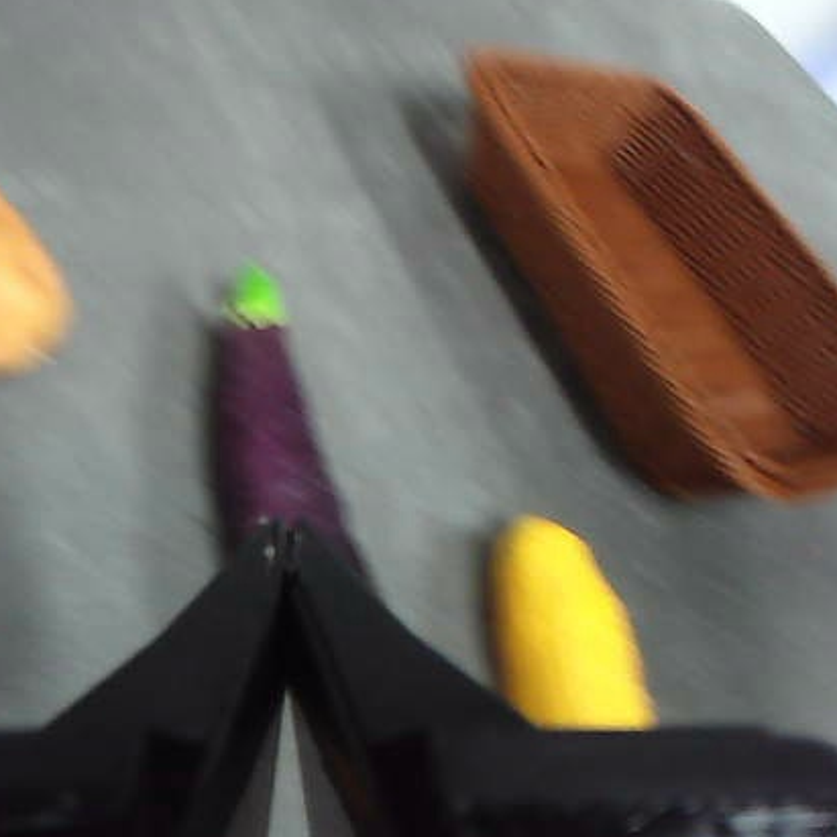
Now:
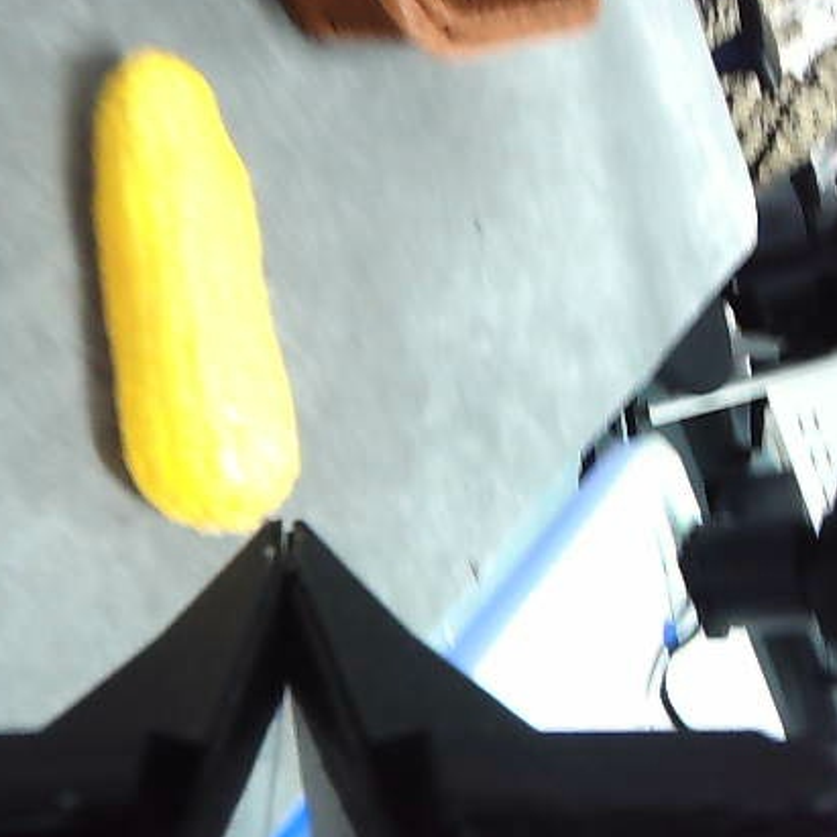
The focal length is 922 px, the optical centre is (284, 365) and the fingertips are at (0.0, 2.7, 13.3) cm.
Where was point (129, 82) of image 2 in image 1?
[519, 542]
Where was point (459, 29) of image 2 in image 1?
[792, 478]
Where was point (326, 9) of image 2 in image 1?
[678, 477]
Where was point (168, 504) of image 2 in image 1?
out of view
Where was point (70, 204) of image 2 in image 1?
[480, 630]
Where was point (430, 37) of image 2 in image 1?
[769, 487]
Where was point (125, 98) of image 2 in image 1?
[517, 553]
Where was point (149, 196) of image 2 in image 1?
[533, 618]
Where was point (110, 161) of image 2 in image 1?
[503, 595]
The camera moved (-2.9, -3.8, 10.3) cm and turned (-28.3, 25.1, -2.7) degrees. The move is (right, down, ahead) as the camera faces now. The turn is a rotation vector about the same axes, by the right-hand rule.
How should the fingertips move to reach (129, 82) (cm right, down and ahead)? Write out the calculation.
In image 1: (519, 542)
Lens distortion: small, but there's too little parallax to triangulate reliably
Depth by eye ~ 25.1 cm
Right of the camera = (x - centre x) * depth / focal length = (129 - 284) * 25.1 / 922 = -4.2 cm
Down from the camera = (y - centre y) * depth / focal length = (82 - 365) * 25.1 / 922 = -7.7 cm
Offset = (right, down, depth) - fingertips = (-4.2, -7.7, 25.1) - (0.0, 2.7, 13.3) = (-4.2, -10.4, 11.8) cm
Is that point where the fingertips would close? no
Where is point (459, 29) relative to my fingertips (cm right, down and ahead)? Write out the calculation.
In image 1: (792, 478)
Lens distortion: small
Corrected for the turn = (792, 478) rotated by (28.3, -25.1, 2.7) degrees = (357, 27)
Disparity in x = 357 - 459 = -102 px
Pixels from centre = 357 - 284 = 73 px
Depth = (focal length * move right - pixels from centre * move ahead) / disparity = (922 * (-2.9) - 73 * 10.3) / (-102) = (-2673.8 - 751.9) / (-102) = -3425.7 / (-102) = 33.6 cm
Right of the camera = (x - centre x) * depth / focal length = (459 - 284) * 33.6 / 922 = 6.4 cm
Down from the camera = (y - centre y) * depth / focal length = (29 - 365) * 33.6 / 922 = -12.2 cm
Offset = (right, down, depth) - fingertips = (6.4, -12.2, 33.6) - (0.0, 2.7, 13.3) = (6.4, -14.9, 20.3) cm
Is that point where the fingertips would close? no
